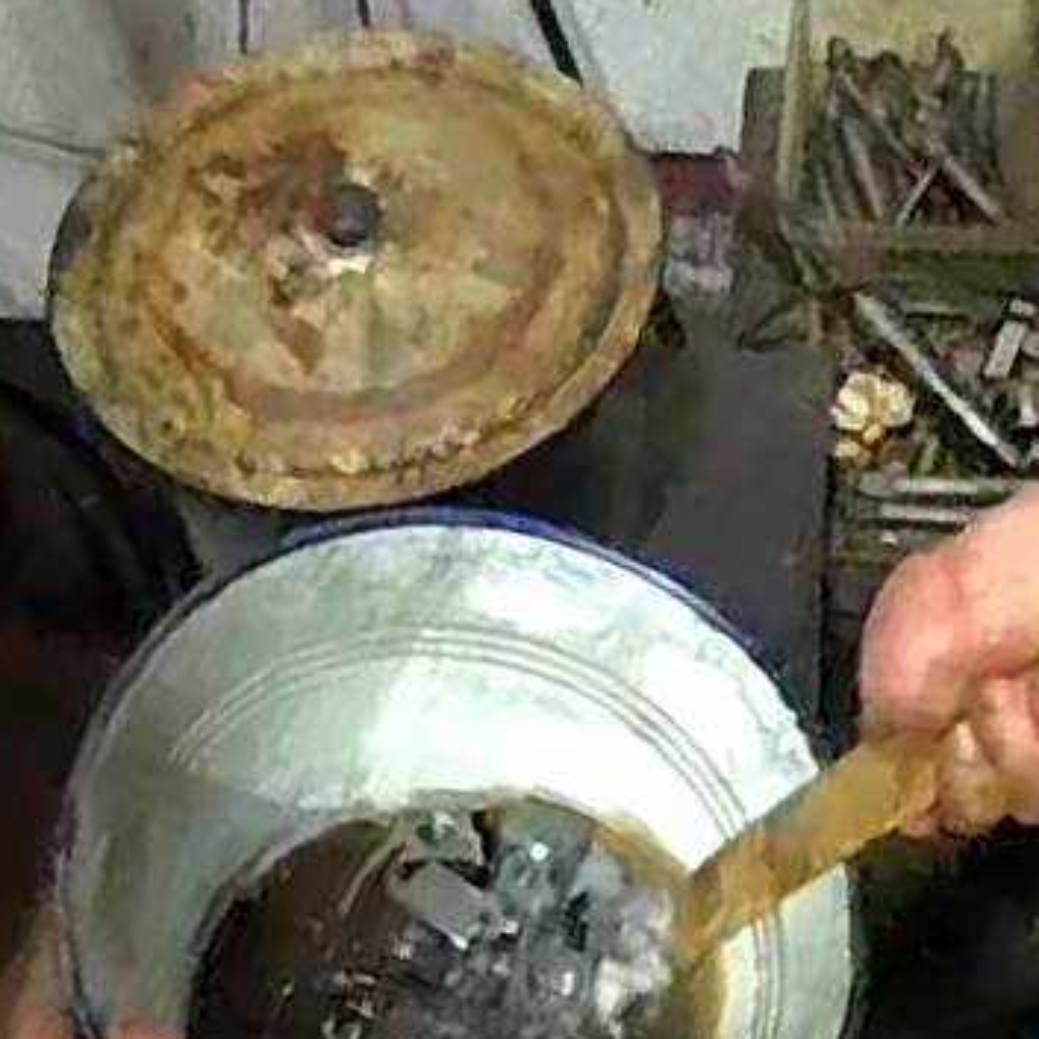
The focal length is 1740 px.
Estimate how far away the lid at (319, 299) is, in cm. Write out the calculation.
Edges: (50, 258), (664, 258)
True size: about 26.2 cm
Apparent size = 664 - 50 = 614 px
Depth = focal length * true size / apparent size = 1740 * 26.2 / 614 = 74.2 cm
